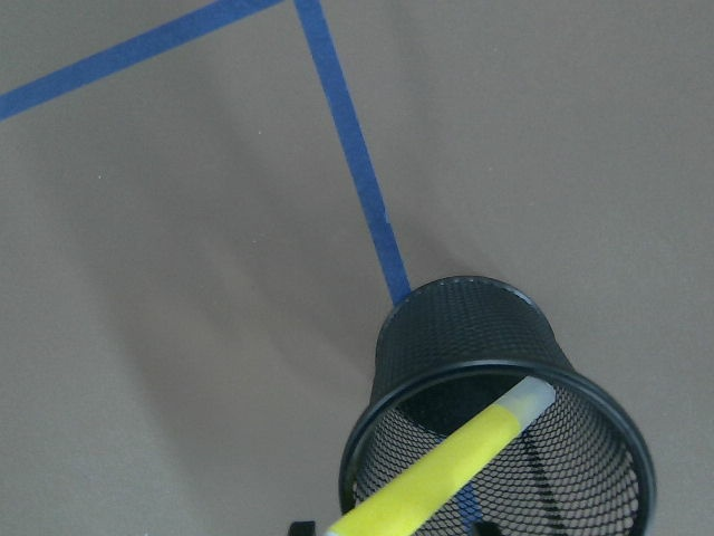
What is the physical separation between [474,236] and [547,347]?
69 mm

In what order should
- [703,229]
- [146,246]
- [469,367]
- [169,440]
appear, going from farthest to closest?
1. [169,440]
2. [146,246]
3. [703,229]
4. [469,367]

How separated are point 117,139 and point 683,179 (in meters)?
0.24

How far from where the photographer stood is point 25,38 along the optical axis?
0.23 meters

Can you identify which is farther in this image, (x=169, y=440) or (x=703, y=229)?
(x=169, y=440)

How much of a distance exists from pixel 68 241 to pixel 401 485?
19.6 centimetres

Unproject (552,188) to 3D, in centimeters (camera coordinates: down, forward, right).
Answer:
(-3.4, 21.7, 8.2)

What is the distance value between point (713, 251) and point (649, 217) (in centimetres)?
3.1

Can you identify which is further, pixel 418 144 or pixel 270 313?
pixel 270 313

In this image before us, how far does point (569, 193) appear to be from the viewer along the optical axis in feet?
0.71

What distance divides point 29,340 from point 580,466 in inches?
10.47

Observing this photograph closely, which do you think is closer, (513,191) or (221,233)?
(513,191)

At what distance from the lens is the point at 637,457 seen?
0.14 meters

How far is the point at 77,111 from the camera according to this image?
23.4 centimetres

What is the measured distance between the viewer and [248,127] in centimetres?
22.6

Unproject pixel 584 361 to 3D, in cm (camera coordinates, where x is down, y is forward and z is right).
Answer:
(4.1, 23.5, 10.3)

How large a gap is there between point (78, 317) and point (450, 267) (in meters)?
0.19

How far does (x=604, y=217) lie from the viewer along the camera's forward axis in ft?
0.71

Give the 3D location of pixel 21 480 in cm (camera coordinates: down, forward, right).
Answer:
(12.0, 29.3, -19.0)

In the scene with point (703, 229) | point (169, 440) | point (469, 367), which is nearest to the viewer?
point (469, 367)

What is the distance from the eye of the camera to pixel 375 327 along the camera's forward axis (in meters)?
0.24

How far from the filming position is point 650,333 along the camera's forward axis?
0.23m

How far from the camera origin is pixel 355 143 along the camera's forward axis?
0.22 meters
